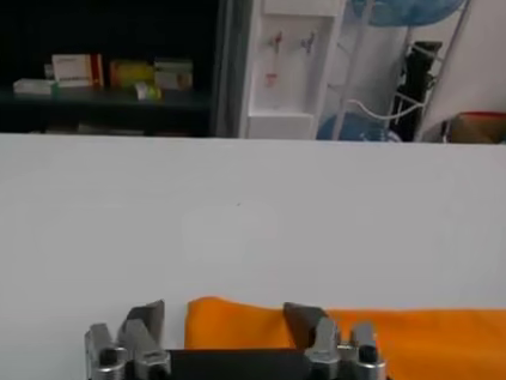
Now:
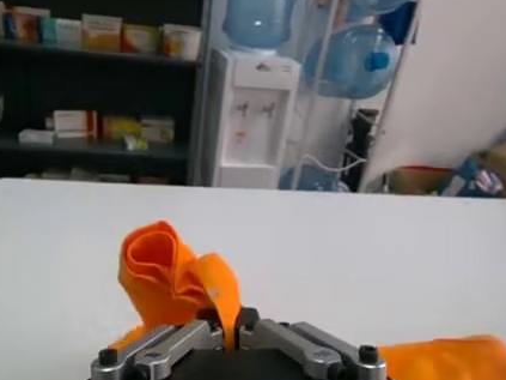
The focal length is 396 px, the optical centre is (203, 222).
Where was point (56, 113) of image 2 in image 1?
[55, 58]
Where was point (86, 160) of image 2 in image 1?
[93, 113]
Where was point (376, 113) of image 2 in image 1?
[439, 46]
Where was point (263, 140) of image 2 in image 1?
[300, 83]
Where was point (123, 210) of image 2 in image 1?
[87, 178]
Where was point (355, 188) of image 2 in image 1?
[410, 139]
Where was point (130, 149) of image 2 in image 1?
[141, 98]
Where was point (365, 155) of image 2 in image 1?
[422, 98]
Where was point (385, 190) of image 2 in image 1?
[444, 140]
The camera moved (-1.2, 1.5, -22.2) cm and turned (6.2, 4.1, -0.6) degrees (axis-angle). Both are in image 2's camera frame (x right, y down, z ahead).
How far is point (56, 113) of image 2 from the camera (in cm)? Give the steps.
Match in image 1: (55, 58)
Lens distortion: small
Without the rotation = (55, 58) rotated by (-6.2, -4.1, 0.6) degrees = (30, 101)
Shift in x = 30 - 56 = -26 px
Pixels from centre = 30 - 203 = -173 px
Depth = (focal length * move right - pixels from centre * move ahead) / shift = (396 * (-1.2) - (-173) * (-22.2)) / (-26) = (-475.2 - 3840.6) / (-26) = -4315.8 / (-26) = 166.0 cm
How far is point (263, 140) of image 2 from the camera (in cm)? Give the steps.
Match in image 1: (300, 83)
Lens distortion: small
Without the rotation = (300, 83) rotated by (-6.2, -4.1, 0.6) degrees = (269, 132)
Shift in y = 132 - 140 = -8 px, too small to triangulate
Depth by eye ~ 161.0 cm
